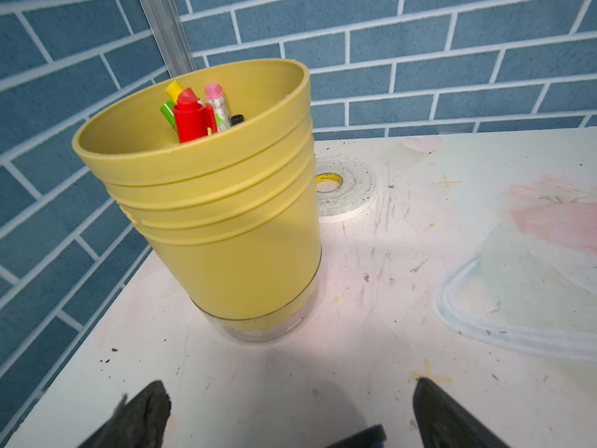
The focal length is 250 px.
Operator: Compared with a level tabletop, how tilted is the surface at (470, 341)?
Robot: About 0°.
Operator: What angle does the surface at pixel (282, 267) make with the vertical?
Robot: About 10°.
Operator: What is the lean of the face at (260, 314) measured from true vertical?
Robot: About 3°.
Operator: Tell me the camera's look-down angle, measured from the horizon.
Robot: About 41°.
